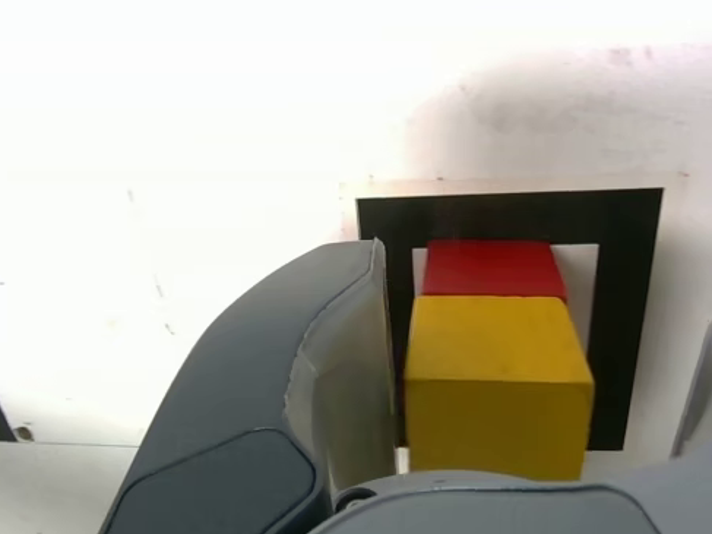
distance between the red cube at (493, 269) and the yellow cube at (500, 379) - 5.4cm
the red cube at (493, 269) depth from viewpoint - 16.9cm
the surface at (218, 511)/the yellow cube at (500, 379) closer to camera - The surface at (218, 511)
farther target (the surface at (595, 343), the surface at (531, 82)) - The surface at (595, 343)
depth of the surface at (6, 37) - 18.8cm
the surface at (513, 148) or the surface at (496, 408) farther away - The surface at (513, 148)
